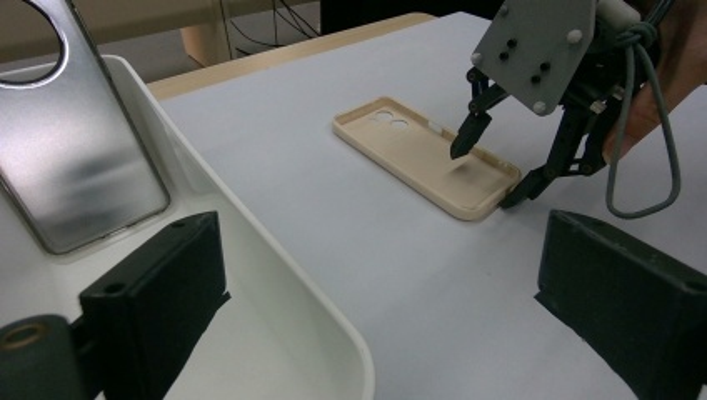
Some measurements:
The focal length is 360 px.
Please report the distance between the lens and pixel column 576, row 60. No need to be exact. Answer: 17 cm
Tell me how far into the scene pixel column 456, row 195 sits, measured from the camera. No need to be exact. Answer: 29 cm
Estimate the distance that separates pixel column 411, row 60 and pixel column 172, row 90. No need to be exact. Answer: 31 cm
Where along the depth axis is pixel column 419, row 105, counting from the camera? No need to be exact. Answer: 39 cm
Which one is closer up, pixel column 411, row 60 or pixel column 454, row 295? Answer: pixel column 454, row 295
